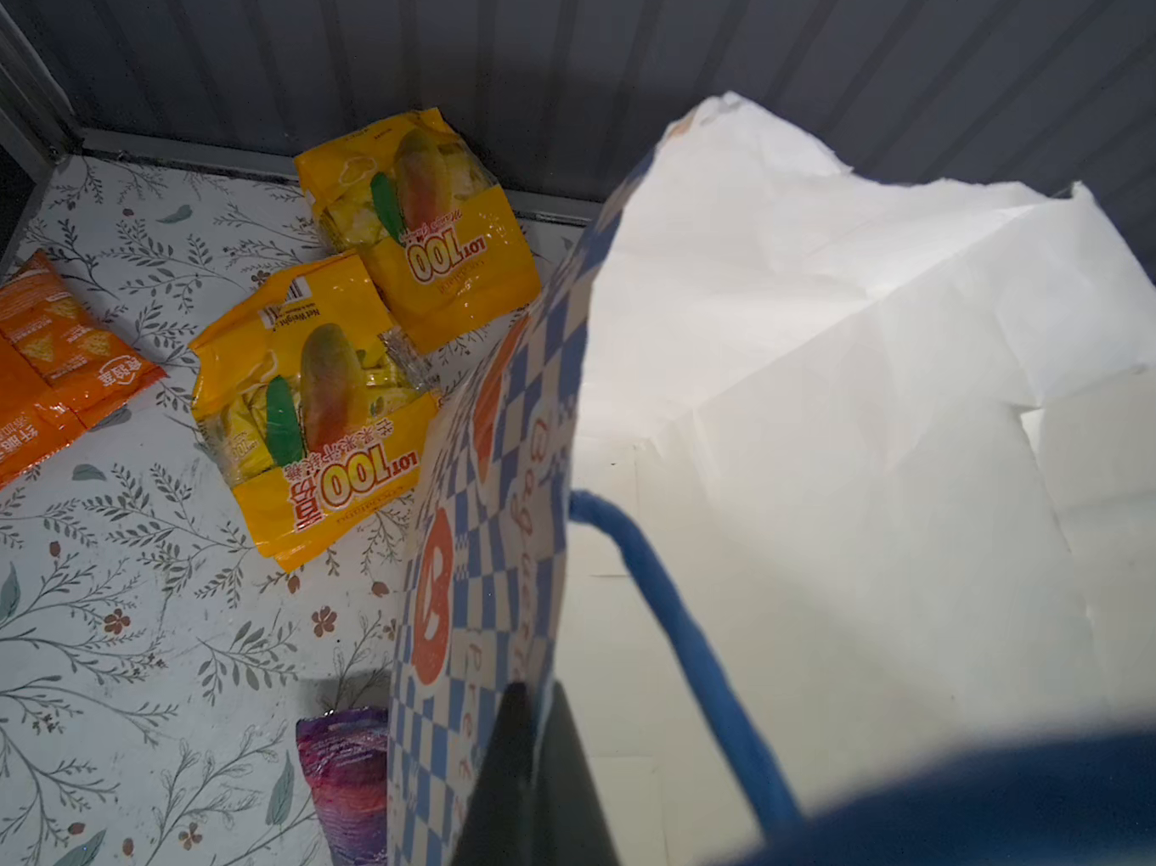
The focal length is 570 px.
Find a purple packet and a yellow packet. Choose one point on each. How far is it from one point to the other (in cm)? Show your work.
Purple packet: at (340, 740), depth ≈ 32.7 cm
Yellow packet: at (408, 203), depth ≈ 44.3 cm
Offset in the image plane ≈ 32.3 cm
Depth offset = 44.3 − 32.7 = 11.6 cm
Distance = √(offset in the image plane² + depth offset²) = √(32.3² + 11.6²) = 34.3 cm
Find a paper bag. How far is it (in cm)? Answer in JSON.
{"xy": [906, 433], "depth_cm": 22.5}
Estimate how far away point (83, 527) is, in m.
0.38
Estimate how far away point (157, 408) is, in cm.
41.8
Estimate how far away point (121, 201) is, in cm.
47.3
